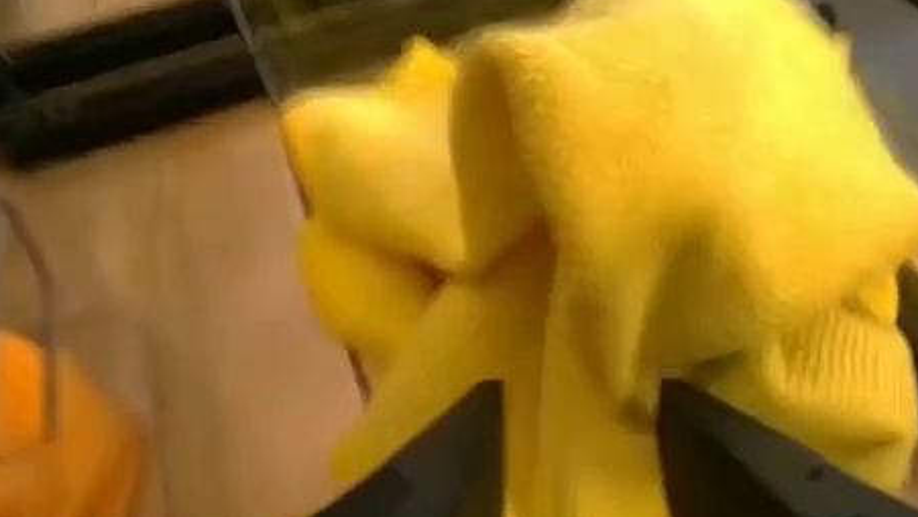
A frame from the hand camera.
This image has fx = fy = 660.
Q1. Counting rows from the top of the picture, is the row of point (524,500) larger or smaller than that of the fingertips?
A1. The row number is larger for point (524,500).

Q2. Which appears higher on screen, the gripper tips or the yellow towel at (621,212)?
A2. The yellow towel at (621,212) is higher in the photo.

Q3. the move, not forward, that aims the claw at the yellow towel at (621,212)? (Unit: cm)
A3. Adjust 0.4 cm to the right and 3.1 cm up.

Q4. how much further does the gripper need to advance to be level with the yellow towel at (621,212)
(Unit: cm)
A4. That'd be 0.9 cm.

